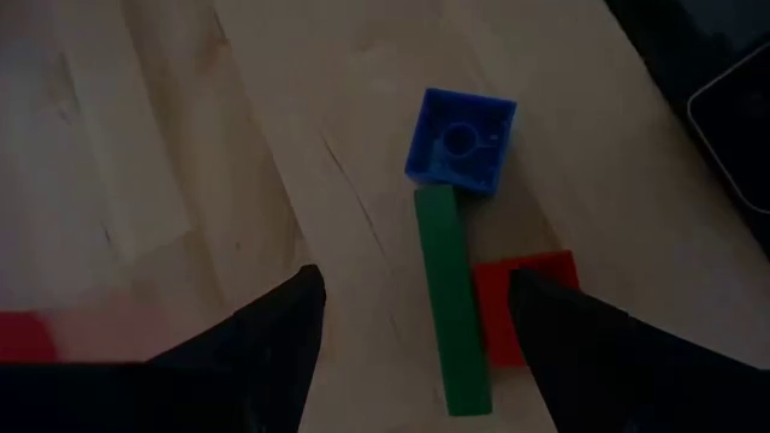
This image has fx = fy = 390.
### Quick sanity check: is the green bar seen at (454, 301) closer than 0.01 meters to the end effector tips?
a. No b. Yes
a. No

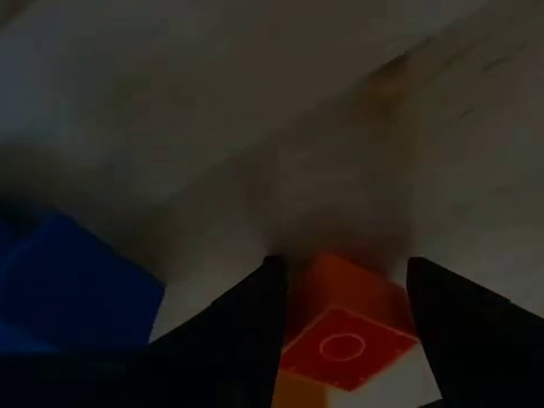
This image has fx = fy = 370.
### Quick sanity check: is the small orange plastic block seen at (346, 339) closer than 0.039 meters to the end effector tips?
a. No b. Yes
b. Yes

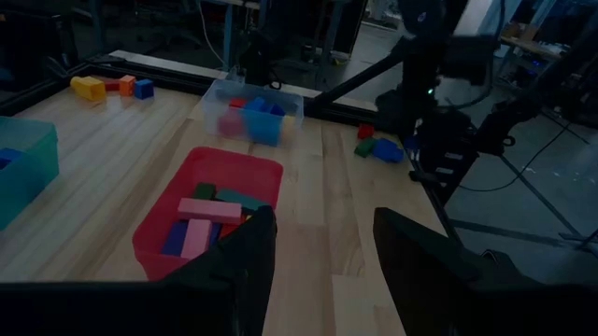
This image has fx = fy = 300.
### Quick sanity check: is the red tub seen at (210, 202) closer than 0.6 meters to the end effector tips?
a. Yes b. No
a. Yes

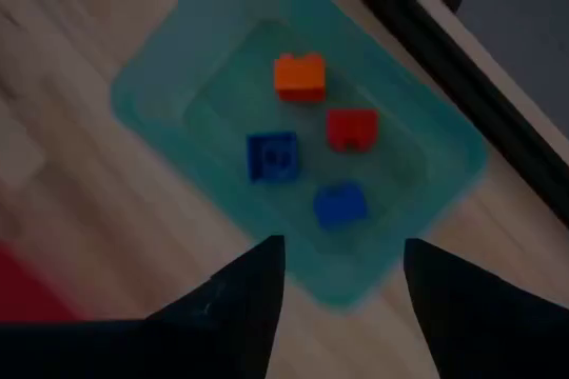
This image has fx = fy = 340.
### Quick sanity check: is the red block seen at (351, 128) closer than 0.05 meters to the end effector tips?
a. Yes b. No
b. No

